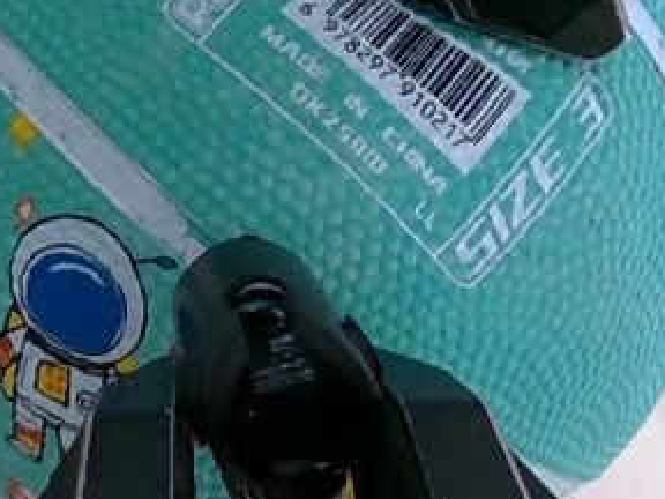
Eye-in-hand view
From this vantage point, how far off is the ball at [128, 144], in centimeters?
11.2 centimeters
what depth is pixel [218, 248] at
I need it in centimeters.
10.3 centimeters
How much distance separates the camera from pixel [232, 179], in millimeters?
111 millimeters
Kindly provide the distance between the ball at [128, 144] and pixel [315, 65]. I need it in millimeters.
25 millimeters
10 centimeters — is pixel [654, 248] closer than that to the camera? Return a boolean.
false
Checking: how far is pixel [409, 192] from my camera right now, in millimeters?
115 millimeters
